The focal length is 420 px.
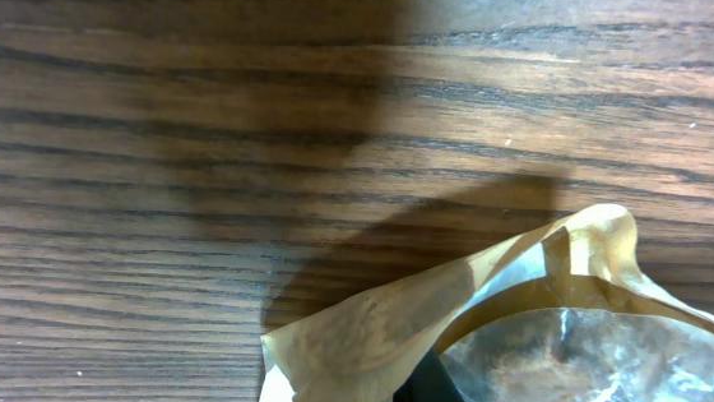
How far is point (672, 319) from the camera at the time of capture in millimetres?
87

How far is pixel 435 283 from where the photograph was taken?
0.277 ft

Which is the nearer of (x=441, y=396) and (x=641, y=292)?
(x=441, y=396)

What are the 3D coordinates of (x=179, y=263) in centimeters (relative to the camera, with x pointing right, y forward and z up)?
(-3.6, 8.5, -1.3)

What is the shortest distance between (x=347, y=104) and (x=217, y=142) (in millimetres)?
23

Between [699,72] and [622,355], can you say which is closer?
[699,72]

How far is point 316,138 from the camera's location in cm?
7.1

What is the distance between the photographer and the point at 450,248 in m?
0.084

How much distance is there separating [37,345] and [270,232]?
64 mm

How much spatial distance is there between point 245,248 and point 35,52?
0.046 metres

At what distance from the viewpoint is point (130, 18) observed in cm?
6.1

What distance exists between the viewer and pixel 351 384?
2.56 inches

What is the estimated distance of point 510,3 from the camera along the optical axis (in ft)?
0.198

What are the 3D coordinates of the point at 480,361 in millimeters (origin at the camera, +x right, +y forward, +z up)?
(27, 91, -36)

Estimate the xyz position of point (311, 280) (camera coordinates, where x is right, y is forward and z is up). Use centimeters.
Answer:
(-1.0, 8.8, -1.7)

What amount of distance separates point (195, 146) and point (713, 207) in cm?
10.1

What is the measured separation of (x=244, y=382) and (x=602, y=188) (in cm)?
9.4

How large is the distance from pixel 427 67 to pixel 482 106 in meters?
0.012

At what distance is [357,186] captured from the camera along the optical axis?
0.076 meters

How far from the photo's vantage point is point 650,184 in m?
0.077
